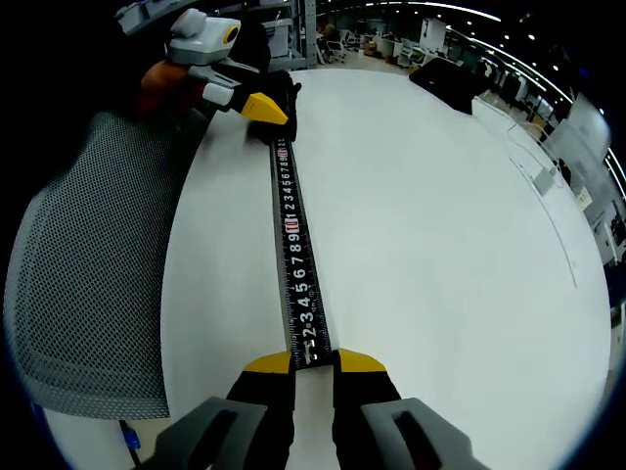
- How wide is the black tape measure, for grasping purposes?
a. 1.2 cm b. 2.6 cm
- b. 2.6 cm
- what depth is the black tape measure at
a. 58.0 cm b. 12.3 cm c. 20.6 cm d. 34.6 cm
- b. 12.3 cm
